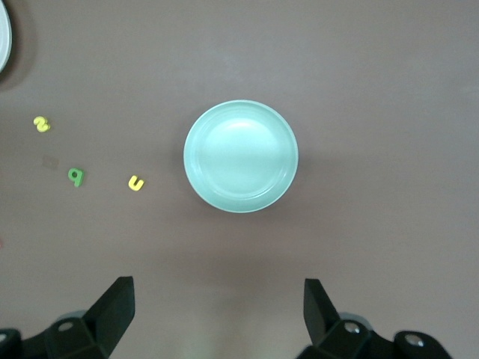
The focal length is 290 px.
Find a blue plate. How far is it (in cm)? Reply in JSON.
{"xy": [240, 155], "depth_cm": 52.4}
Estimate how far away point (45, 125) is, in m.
0.509
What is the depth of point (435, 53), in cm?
48.5
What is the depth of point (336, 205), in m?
0.549
